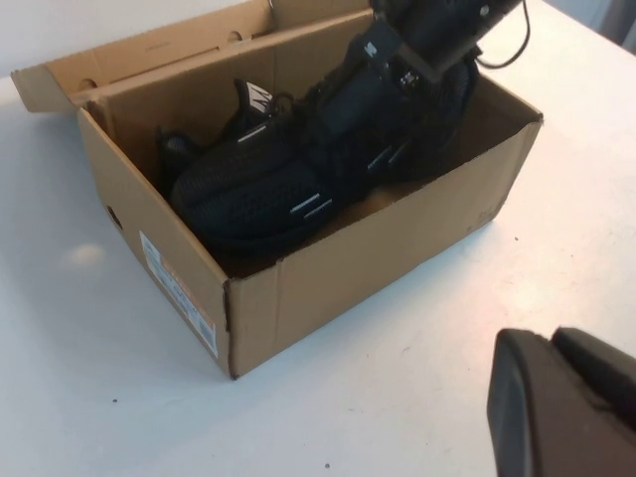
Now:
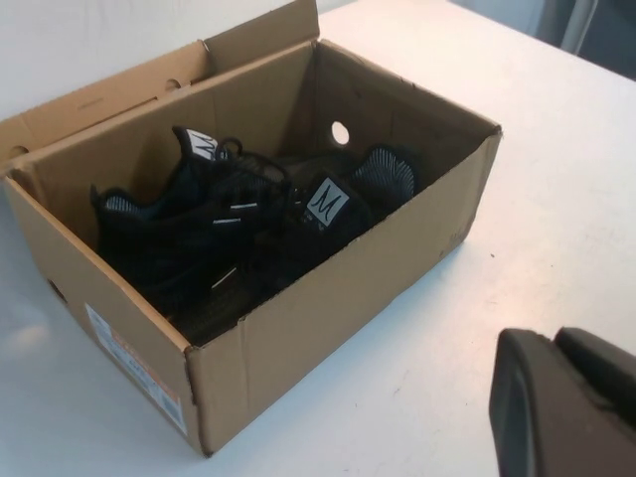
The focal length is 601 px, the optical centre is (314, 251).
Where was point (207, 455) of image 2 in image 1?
[233, 378]
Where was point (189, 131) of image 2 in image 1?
[248, 84]
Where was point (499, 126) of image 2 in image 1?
[541, 114]
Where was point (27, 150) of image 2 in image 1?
[95, 84]
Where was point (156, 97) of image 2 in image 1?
[218, 47]
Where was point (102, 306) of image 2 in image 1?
[156, 235]
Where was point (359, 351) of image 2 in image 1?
[378, 308]
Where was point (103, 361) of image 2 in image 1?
[148, 285]
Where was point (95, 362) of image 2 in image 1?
[141, 284]
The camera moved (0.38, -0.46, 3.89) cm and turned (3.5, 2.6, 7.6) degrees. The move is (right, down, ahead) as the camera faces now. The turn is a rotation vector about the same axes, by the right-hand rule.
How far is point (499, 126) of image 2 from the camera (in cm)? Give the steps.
In image 1: (541, 114)
Lens distortion: small
Corrected for the turn = (541, 114) rotated by (-3.5, -2.6, -7.6) degrees = (491, 128)
Shift in x = 491 − 499 = -8 px, too small to triangulate
Depth ≈ 48.1 cm
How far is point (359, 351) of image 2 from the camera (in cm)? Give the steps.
In image 1: (378, 308)
Lens distortion: small
Corrected for the turn = (378, 308) rotated by (-3.5, -2.6, -7.6) degrees = (360, 338)
Shift in y = 338 − 351 = -13 px
Pixels from centre = 338 − 251 = 87 px
Depth = (focal length × move down − pixels from centre × move ahead) ÷ shift = (601 × (-0.46) − 87 × 3.89) ÷ (-13) = (-276.46 − 338.43) ÷ (-13) = -614.89 ÷ (-13) = 47.3 cm
